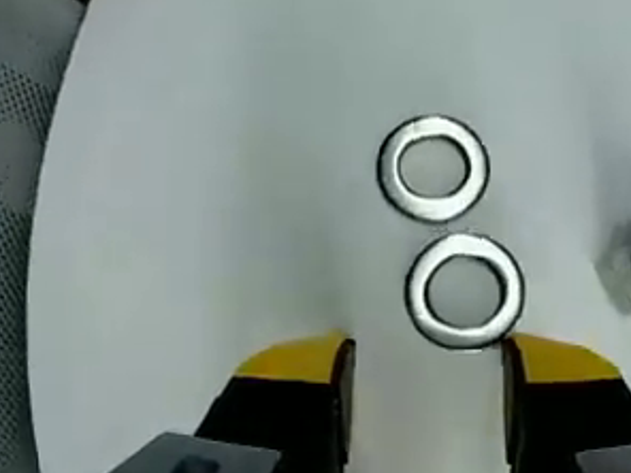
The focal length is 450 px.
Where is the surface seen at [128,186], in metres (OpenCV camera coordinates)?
(-0.075, -0.016, 0.169)

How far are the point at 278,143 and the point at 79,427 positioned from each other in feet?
0.457

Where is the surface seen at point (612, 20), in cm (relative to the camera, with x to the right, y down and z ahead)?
(11.9, -8.5, 13.8)

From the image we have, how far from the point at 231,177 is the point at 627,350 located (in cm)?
14.5

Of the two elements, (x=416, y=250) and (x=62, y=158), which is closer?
(x=416, y=250)

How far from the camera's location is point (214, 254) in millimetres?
153

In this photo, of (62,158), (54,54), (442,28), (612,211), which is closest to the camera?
(612,211)

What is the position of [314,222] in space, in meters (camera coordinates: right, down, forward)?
(0.000, -0.004, 0.148)

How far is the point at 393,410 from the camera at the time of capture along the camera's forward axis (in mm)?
129

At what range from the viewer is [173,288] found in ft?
0.505

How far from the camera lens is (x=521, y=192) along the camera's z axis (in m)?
0.134

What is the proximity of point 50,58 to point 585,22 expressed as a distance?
26.2 cm

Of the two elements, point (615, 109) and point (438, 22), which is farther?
point (438, 22)

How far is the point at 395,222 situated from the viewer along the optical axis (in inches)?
5.56

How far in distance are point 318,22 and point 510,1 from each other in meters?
0.080

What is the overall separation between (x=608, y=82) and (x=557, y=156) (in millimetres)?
40

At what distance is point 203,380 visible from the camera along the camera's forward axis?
0.473 ft

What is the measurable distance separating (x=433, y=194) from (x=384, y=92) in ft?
0.138

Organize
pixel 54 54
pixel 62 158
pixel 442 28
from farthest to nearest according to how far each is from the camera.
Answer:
pixel 54 54, pixel 62 158, pixel 442 28

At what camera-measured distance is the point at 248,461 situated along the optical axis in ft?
0.221

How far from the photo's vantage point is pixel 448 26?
153mm

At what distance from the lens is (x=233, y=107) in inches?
6.51
